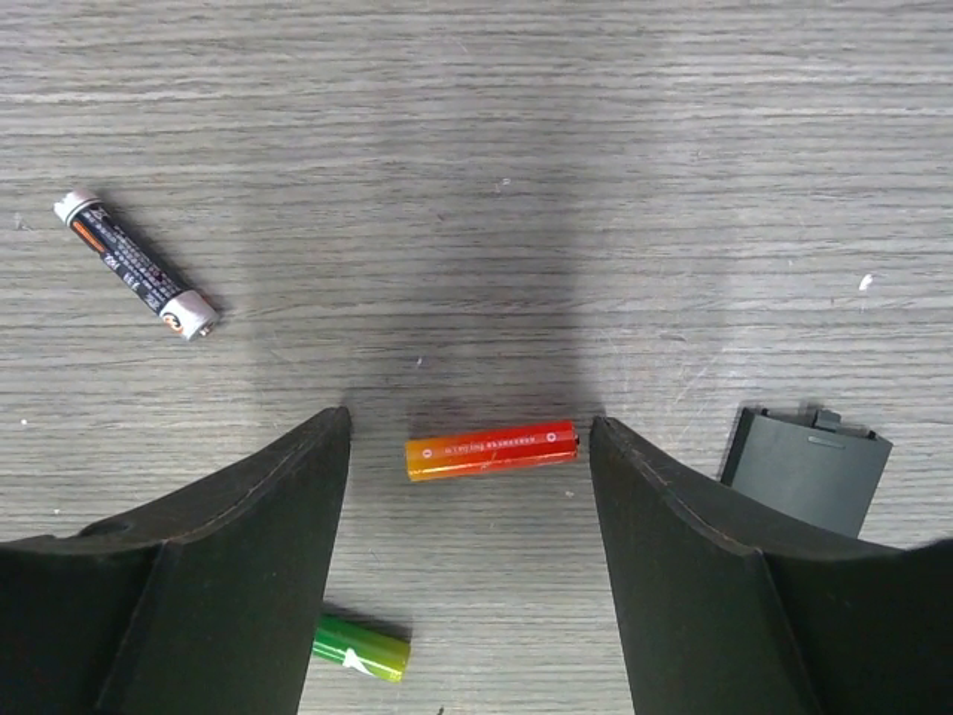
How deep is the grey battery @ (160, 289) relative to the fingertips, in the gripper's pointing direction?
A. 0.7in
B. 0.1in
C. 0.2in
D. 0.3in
A. 0.7in

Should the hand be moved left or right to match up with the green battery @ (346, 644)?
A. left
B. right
A. left

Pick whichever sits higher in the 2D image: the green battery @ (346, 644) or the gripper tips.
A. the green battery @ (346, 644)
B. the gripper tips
B. the gripper tips

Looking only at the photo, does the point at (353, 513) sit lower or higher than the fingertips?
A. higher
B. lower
B. lower

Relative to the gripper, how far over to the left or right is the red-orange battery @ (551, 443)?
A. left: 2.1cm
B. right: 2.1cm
B. right: 2.1cm

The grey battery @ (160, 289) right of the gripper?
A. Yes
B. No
B. No

